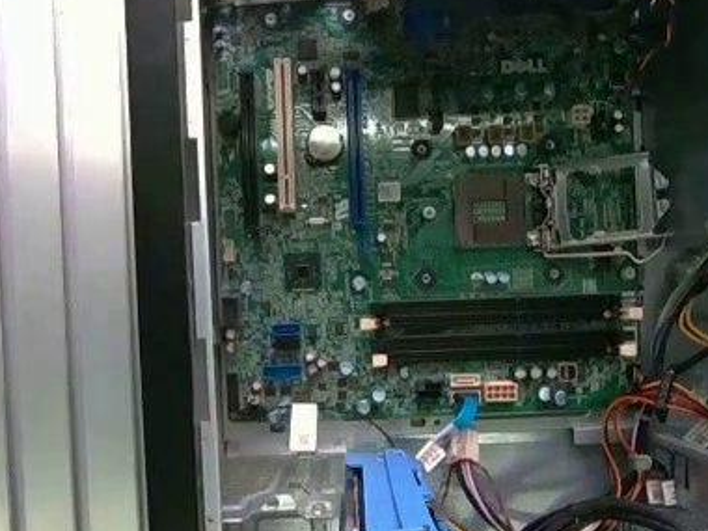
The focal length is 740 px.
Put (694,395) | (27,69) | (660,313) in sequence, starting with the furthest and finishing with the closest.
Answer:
(27,69)
(660,313)
(694,395)

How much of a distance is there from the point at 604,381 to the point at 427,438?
10.9cm

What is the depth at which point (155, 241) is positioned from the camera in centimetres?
27.5

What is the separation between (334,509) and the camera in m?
0.28

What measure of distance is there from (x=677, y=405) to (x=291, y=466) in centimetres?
20.8

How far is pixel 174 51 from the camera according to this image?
0.923 feet

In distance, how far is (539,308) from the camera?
42.5cm

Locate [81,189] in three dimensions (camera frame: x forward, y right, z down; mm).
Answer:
(452, -166, -46)

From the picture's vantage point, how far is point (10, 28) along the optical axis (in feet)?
1.50

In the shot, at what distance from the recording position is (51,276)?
0.45 meters

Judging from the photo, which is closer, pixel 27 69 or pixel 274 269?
pixel 274 269

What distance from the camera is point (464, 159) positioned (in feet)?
1.43

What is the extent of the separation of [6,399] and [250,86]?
240 millimetres

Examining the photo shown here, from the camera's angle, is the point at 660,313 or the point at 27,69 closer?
the point at 660,313

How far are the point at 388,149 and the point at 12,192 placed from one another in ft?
0.75

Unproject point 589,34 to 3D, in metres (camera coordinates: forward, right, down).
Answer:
(0.441, 0.136, -0.133)

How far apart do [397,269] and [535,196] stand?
0.297 ft

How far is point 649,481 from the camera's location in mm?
396

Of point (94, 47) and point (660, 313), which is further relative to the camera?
point (94, 47)

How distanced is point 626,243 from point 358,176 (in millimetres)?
159

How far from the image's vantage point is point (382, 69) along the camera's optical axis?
43.9 centimetres

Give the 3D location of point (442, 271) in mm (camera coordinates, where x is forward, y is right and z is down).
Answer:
(430, 51, 4)

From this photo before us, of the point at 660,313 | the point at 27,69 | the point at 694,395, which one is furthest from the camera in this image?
the point at 27,69
